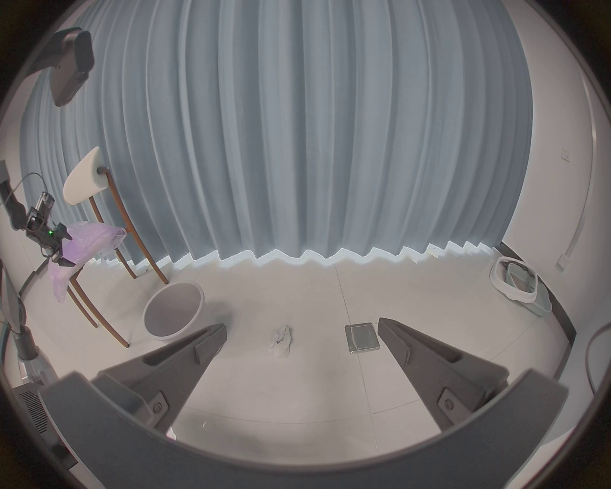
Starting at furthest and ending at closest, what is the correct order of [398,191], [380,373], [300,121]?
[398,191]
[300,121]
[380,373]

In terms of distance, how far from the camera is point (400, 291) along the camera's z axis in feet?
2.356

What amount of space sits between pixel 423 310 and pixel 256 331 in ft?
2.391

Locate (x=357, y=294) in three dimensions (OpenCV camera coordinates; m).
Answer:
(0.248, 0.230, 0.725)

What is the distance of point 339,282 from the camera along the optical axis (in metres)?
0.796

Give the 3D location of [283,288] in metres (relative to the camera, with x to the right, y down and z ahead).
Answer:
(-0.099, 0.206, 0.775)

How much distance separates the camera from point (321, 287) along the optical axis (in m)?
0.772

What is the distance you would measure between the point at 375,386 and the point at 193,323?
586 mm

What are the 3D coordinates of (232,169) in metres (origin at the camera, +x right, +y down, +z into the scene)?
(-0.328, -0.345, 0.678)

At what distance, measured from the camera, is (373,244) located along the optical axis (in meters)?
0.923

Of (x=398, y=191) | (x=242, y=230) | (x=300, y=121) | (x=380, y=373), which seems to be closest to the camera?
(x=380, y=373)

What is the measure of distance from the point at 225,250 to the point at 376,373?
0.926m

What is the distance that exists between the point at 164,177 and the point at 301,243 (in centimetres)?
78.6

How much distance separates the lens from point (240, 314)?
0.657 m

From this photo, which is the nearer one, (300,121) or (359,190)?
(300,121)

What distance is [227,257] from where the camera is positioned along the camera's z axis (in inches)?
36.30

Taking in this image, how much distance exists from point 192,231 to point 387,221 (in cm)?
107.3

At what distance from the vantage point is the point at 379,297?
0.703 meters

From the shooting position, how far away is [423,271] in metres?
0.811

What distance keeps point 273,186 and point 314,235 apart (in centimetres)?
32.6

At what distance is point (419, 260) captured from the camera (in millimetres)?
879

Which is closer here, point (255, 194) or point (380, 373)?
point (380, 373)

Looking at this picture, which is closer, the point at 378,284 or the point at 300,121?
the point at 300,121
